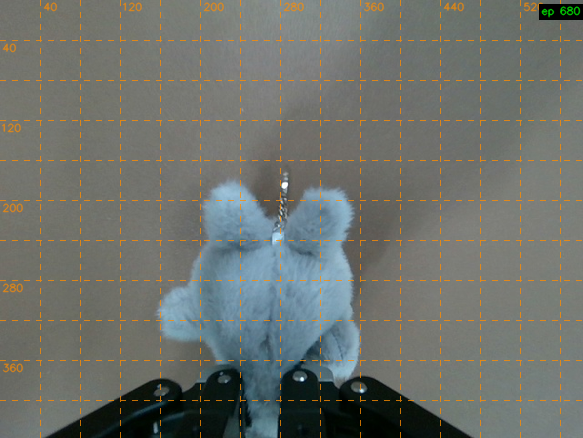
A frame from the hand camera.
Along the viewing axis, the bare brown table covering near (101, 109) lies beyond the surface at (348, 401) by 7.1 centimetres.
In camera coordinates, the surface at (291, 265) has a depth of 13.3 centimetres.
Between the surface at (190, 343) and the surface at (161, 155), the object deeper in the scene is the surface at (190, 343).
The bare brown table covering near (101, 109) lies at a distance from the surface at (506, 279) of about 23.6 centimetres.
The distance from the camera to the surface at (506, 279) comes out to 19.8 centimetres.
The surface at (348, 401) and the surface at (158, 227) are 13.7 centimetres apart.
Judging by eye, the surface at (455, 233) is 19.1 centimetres from the camera.
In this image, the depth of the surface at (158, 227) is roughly 19.4 centimetres.
